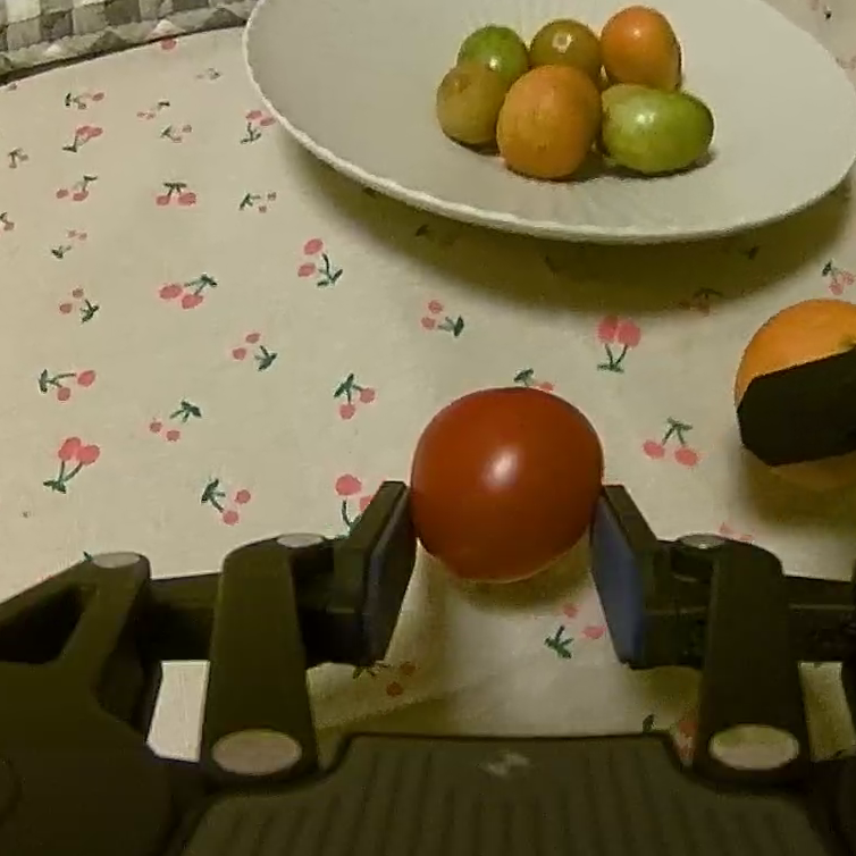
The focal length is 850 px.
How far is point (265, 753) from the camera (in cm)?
6.0
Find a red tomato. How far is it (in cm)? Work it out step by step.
Pixel: (505, 476)
Edge pixels: (506, 388), (506, 581)
Size in the image = 581 - 388 = 193 px
Physical size ~ 3.4 cm
Distance from the camera = focal length * physical size / size in the image = 850 * 3.4 / 193 = 15.0 cm
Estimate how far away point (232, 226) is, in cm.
25.9
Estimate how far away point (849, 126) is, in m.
0.261
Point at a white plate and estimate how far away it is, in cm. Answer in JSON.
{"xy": [347, 45], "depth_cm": 29.0}
